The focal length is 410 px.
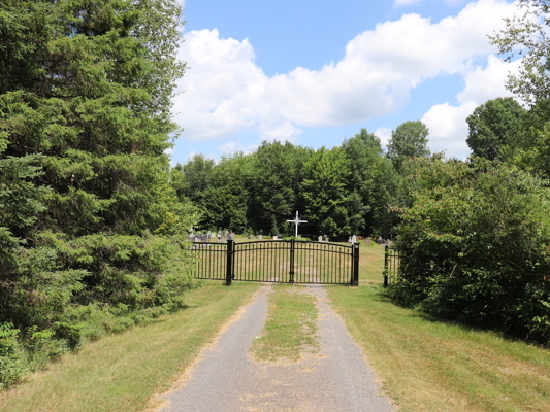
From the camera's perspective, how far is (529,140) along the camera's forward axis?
2564 centimetres

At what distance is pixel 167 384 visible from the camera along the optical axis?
496 cm

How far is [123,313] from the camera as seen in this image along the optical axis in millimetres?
8285

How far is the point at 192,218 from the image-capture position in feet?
48.1

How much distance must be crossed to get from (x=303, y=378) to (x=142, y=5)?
12.8m

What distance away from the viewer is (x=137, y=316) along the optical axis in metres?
8.46

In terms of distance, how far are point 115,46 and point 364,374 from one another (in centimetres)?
755

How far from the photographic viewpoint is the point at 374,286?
14.6m

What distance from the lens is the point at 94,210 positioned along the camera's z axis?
7575mm

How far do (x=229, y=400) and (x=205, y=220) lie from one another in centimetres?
5667

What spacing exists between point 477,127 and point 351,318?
5718 cm

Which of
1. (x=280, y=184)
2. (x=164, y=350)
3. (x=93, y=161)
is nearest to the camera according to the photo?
(x=164, y=350)

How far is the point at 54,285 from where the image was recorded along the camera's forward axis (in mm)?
6035

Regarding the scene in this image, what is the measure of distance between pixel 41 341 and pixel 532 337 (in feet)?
26.9

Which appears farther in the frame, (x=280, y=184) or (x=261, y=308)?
(x=280, y=184)

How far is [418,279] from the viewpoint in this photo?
36.5 feet

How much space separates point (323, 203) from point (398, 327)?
148 ft

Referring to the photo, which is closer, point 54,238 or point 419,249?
point 54,238

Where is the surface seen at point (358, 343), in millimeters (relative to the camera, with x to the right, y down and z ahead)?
(1385, 2282, 6823)

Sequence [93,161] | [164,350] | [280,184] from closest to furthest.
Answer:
[164,350]
[93,161]
[280,184]

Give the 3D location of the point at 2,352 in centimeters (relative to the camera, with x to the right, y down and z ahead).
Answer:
(-346, 187, 524)

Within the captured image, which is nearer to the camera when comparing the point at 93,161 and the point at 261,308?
the point at 93,161

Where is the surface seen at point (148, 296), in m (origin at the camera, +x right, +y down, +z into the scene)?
(-2.71, 1.93, 8.81)
